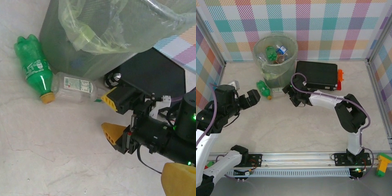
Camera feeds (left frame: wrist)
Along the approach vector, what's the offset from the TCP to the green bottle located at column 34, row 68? 305mm
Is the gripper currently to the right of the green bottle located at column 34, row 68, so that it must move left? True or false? True
